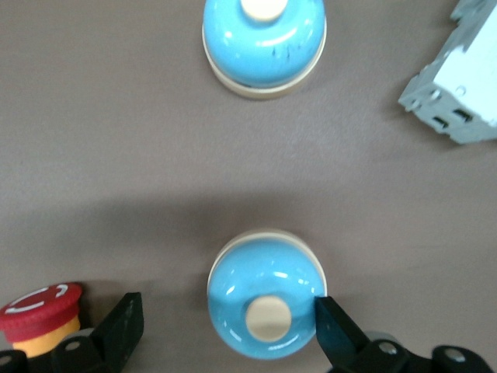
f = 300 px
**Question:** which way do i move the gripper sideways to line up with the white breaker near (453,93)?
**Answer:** Right.

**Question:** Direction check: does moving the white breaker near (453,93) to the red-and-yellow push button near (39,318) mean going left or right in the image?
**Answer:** Left.

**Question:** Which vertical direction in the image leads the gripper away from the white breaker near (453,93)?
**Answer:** Down.

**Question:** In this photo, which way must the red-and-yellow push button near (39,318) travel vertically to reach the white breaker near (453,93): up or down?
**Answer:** Up.

